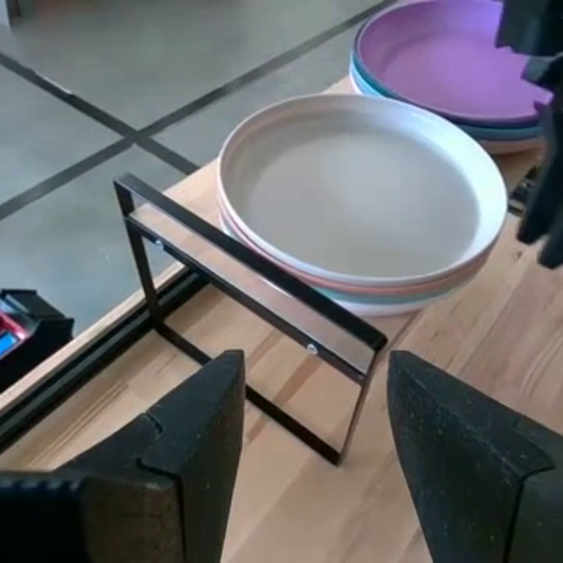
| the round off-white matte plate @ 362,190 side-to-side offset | right by 49 millimeters |
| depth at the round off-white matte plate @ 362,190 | 361 millimeters |
